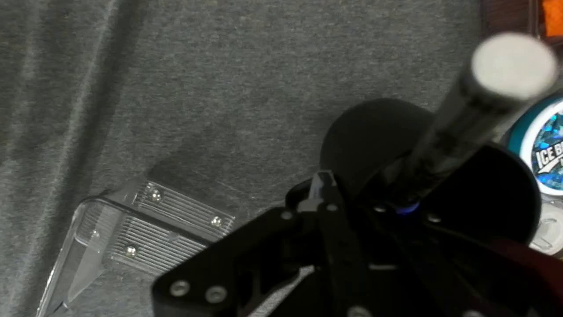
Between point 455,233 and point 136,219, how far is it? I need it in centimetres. 23
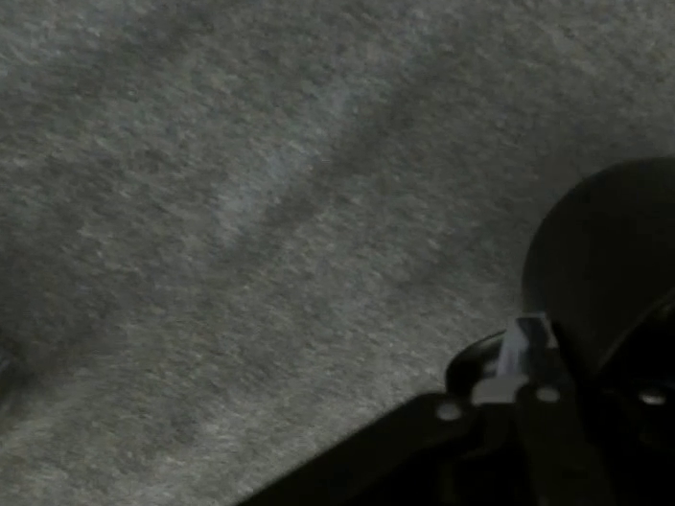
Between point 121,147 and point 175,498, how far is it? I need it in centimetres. 13
